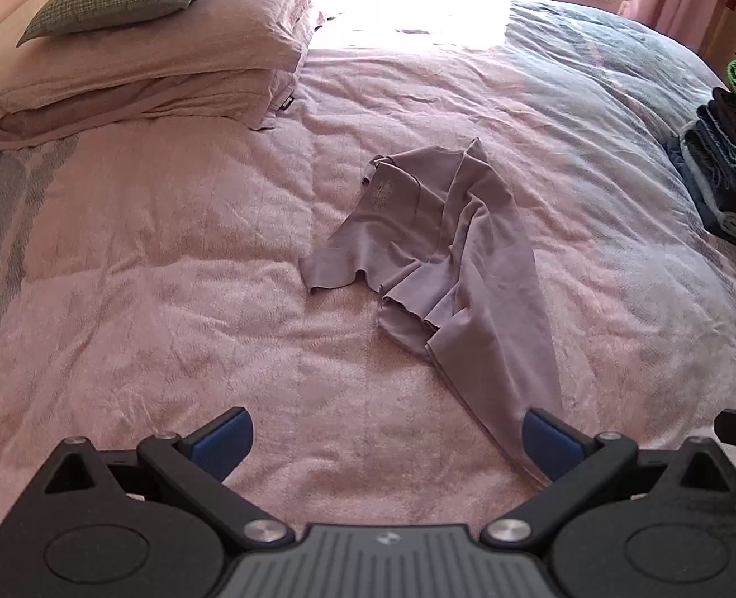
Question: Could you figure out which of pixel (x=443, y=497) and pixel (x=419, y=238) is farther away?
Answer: pixel (x=419, y=238)

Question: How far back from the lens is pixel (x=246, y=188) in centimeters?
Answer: around 53.3 cm

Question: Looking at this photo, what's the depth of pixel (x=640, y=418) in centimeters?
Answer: around 36.3 cm

